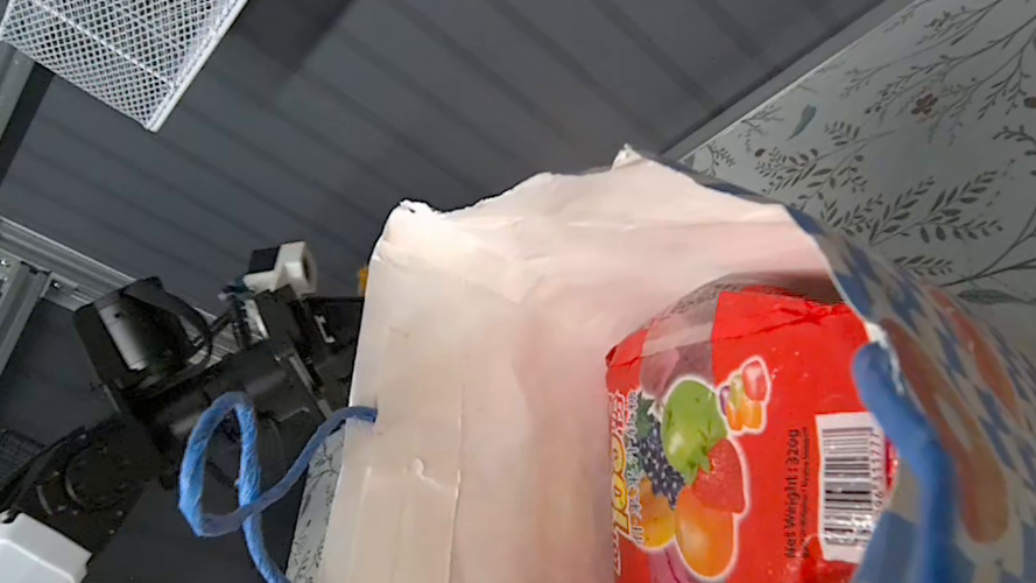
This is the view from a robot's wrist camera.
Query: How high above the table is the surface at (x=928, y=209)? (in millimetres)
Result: Roughly 0 millimeters
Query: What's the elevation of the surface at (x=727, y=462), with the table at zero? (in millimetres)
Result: Roughly 161 millimeters
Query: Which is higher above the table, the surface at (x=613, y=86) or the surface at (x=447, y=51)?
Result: The surface at (x=447, y=51)
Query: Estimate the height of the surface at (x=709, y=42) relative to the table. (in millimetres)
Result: Roughly 42 millimeters
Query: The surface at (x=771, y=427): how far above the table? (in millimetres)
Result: Roughly 166 millimeters
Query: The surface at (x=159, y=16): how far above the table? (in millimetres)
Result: Roughly 381 millimeters
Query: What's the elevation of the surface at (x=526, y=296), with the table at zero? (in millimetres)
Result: Roughly 208 millimeters
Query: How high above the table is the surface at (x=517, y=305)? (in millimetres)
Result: Roughly 208 millimeters
